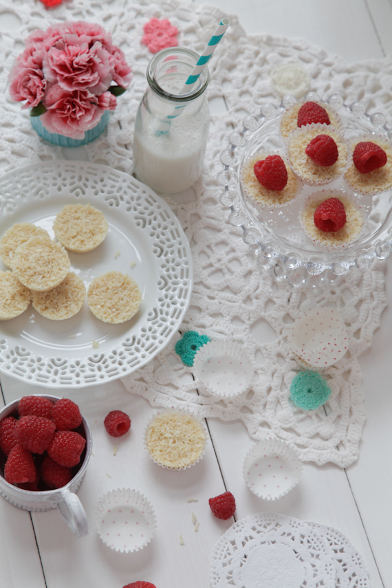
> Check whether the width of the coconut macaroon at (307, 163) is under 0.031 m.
no
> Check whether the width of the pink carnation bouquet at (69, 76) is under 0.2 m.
yes
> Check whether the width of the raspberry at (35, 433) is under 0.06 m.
yes
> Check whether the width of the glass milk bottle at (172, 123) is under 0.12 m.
yes
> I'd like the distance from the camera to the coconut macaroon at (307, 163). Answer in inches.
Approximately 27.4 in.
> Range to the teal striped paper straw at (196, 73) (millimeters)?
650 mm or so.
